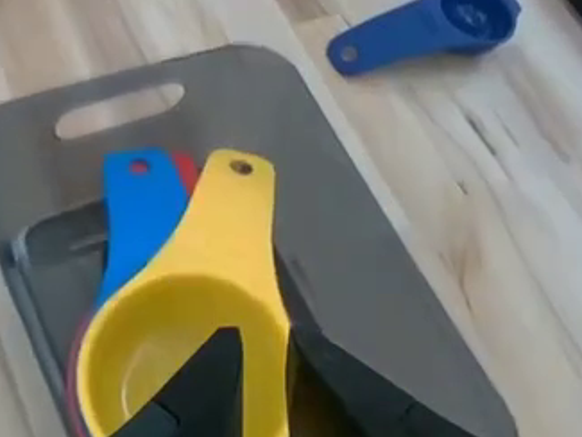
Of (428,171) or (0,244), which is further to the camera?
(428,171)

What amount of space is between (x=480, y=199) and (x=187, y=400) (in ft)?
1.024

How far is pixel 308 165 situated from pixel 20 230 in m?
0.158

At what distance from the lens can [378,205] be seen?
33.3 centimetres

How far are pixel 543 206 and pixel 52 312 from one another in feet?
0.938

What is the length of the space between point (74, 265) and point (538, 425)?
0.784 feet

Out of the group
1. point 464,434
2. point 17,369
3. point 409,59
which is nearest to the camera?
point 464,434

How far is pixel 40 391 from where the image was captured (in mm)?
231

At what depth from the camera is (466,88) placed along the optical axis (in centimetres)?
39.8

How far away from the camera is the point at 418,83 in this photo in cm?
38.8

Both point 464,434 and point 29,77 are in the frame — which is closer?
point 464,434

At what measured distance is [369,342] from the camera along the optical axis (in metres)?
0.291

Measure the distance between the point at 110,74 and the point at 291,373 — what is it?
0.870 ft

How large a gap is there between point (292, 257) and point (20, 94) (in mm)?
169

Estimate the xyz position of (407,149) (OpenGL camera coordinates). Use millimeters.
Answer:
(67, 40, -359)

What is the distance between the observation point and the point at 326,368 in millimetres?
86

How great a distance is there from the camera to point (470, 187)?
359mm

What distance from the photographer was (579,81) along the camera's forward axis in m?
0.433

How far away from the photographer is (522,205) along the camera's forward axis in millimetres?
364

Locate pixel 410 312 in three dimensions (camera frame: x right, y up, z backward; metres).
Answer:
(0.060, -0.049, -0.306)

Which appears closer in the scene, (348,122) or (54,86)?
(54,86)

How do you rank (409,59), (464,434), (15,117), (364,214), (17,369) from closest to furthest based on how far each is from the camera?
(464,434), (17,369), (15,117), (364,214), (409,59)

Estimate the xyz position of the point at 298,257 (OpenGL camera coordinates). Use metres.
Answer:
(0.003, -0.020, -0.302)
